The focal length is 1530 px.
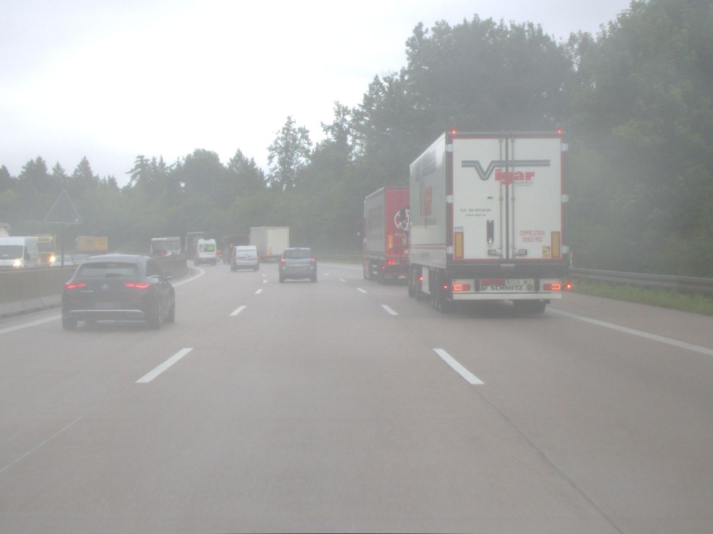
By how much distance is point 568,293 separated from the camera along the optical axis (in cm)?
3170

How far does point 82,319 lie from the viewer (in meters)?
26.1

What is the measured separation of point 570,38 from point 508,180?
3153mm

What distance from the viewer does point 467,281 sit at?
3169cm

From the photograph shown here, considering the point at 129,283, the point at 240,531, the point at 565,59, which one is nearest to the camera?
the point at 240,531

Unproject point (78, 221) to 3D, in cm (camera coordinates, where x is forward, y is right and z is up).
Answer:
(4945, -903, 147)

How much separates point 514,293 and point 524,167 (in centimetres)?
261

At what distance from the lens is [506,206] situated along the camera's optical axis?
104 feet

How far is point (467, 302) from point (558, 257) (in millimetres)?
2108

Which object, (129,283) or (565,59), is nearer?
(129,283)

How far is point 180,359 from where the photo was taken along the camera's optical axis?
66.7ft

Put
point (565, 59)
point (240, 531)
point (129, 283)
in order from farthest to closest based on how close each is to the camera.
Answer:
point (565, 59)
point (129, 283)
point (240, 531)

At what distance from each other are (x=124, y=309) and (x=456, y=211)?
838 centimetres

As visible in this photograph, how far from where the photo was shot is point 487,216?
3167 centimetres

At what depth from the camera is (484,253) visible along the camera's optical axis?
103 feet

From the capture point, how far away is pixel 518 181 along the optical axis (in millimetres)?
31575

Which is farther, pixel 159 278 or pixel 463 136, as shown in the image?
pixel 463 136

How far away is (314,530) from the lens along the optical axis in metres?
8.38

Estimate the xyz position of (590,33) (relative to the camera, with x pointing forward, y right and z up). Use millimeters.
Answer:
(31189, 4773, 4741)

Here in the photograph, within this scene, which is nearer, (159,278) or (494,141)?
(159,278)

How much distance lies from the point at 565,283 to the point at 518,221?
160 centimetres

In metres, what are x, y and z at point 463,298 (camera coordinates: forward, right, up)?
(31.65, 2.22, -0.65)

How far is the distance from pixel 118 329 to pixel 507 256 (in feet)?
29.7
